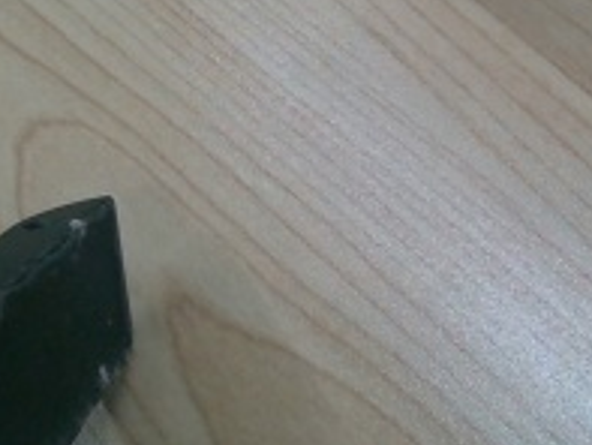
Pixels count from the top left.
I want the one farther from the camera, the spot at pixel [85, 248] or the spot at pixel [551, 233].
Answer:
the spot at pixel [551, 233]
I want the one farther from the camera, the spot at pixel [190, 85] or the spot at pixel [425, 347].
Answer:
the spot at pixel [190, 85]
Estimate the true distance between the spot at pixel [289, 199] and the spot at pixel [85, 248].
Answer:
38 mm
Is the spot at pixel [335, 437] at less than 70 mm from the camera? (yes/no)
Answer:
no
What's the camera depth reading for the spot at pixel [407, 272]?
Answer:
100 mm
